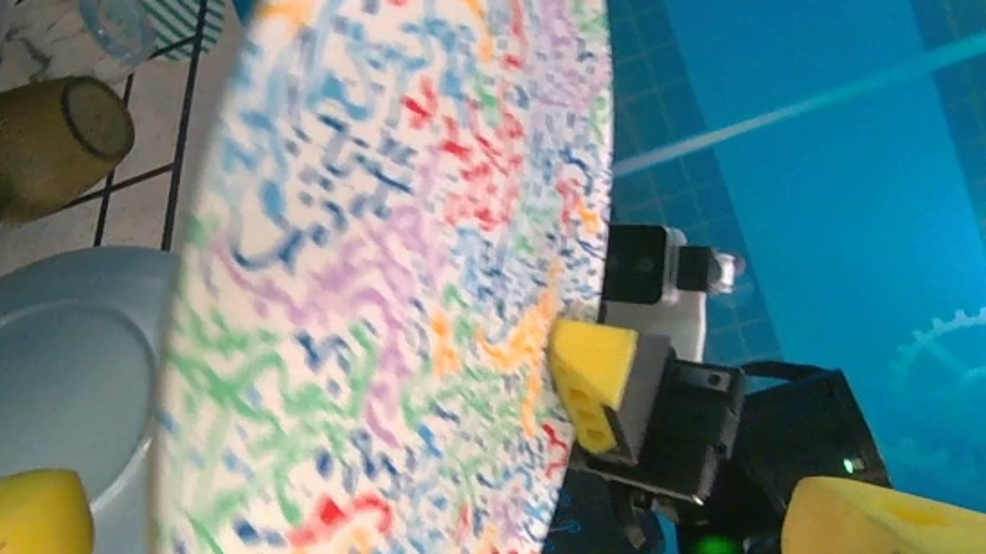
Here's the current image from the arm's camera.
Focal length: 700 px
Question: The brown cup doesn't move. Which way, right or left, does the squiggle-patterned plate at (402, 213) need to travel in the image to reach it?
A. right
B. left
Answer: B

Question: In the wrist camera's frame, what's the left/right, up/down and forward/back translation from the white plate at (38, 382) to the brown cup at (31, 148)?
A. 36mm right, 113mm down, 58mm forward
B. 36mm left, 113mm up, 58mm forward
C. 36mm left, 113mm down, 58mm forward
D. 36mm right, 113mm up, 58mm forward
Answer: B

Question: The gripper should line up with the squiggle-patterned plate at (402, 213). Does that mean moving down or up in the image?
A. up
B. down
Answer: A

Question: To end up at the white plate at (38, 382), does the squiggle-patterned plate at (402, 213) have to move farther from the camera or closer to it?
A. closer
B. farther
Answer: B

